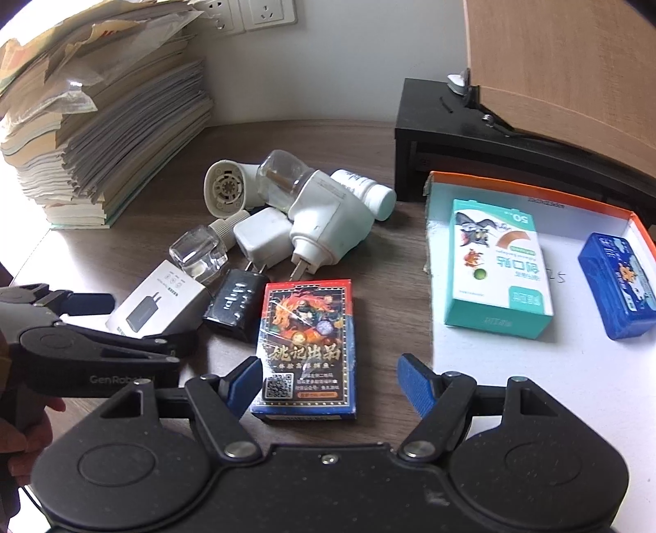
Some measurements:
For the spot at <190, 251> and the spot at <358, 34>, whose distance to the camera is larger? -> The spot at <358, 34>
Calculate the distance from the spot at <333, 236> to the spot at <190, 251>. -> 11.6 cm
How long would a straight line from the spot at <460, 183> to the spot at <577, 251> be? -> 13.6 cm
